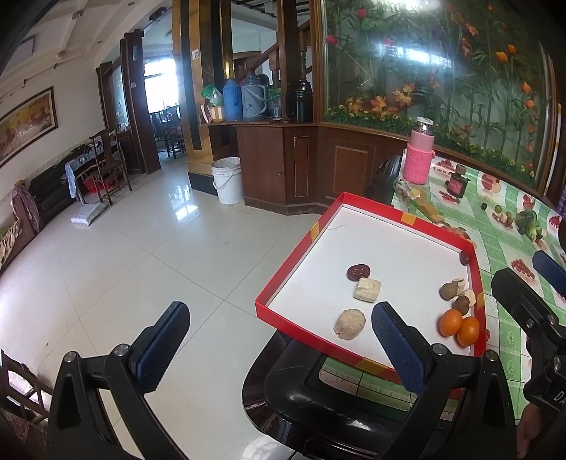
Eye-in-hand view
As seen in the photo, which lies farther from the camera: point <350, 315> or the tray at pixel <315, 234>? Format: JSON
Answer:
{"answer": "tray at pixel <315, 234>"}
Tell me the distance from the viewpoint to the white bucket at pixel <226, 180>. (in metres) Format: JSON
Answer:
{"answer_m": 1.81}
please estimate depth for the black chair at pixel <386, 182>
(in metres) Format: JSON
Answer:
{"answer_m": 0.50}
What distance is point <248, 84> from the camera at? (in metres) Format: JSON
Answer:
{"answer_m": 1.23}
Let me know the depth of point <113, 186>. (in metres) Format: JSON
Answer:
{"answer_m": 2.46}
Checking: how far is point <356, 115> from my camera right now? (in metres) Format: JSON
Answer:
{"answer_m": 1.21}
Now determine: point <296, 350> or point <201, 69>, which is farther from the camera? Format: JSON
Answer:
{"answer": "point <201, 69>"}
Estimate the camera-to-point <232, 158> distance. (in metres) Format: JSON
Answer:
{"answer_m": 1.87}
